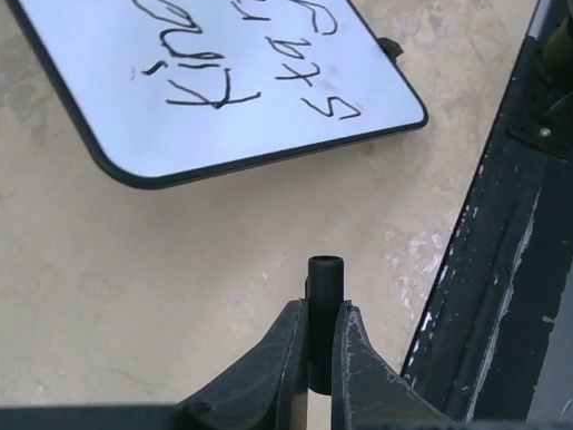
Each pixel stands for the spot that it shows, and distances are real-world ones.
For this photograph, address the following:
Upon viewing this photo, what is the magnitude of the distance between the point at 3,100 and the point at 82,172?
0.098 metres

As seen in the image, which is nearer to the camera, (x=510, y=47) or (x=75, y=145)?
(x=75, y=145)

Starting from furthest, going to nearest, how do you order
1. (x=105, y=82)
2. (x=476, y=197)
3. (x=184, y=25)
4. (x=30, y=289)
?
(x=476, y=197)
(x=30, y=289)
(x=184, y=25)
(x=105, y=82)

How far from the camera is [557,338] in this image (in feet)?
1.290

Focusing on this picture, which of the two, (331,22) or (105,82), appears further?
(331,22)

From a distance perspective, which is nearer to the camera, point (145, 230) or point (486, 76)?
point (145, 230)

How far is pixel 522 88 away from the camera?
1.541 ft

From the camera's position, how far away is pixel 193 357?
394 mm

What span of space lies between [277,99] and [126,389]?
251 millimetres

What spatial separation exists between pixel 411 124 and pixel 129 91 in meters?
0.233

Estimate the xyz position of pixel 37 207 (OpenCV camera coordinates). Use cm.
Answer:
(-20.6, -0.5, 43.0)

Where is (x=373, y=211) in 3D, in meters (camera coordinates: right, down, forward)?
(0.081, -0.004, 0.435)

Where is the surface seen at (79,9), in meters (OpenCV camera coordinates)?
(-0.115, -0.116, 0.291)

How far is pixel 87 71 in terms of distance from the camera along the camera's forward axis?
0.270 metres

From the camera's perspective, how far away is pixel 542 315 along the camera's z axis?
399 millimetres

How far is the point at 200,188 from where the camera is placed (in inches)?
17.26

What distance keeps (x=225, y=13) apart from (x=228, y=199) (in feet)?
0.501

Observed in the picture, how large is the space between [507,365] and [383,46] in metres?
0.312

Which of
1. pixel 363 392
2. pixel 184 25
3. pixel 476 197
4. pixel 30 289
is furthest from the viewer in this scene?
pixel 476 197

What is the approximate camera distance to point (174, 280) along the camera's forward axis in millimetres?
413

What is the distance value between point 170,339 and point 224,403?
0.340 meters

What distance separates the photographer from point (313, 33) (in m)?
0.402

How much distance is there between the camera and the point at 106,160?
247mm
